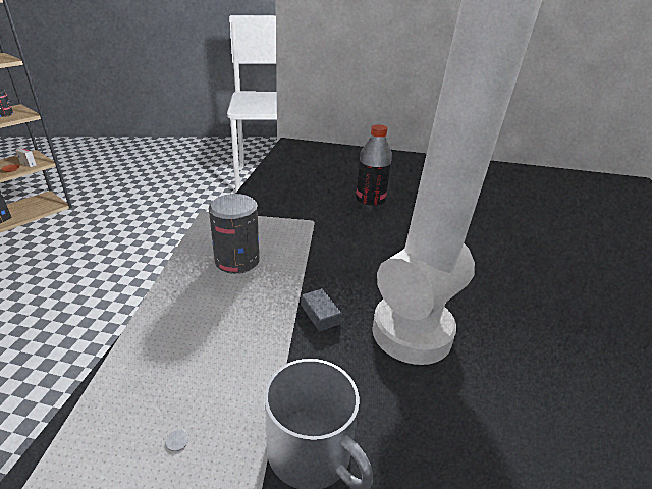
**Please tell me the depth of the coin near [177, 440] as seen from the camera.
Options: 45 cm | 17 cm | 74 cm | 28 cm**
45 cm

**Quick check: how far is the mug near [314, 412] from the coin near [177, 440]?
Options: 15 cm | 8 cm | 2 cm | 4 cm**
15 cm

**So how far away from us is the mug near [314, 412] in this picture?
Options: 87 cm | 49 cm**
49 cm

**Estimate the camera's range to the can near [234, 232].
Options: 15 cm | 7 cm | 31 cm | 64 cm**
64 cm

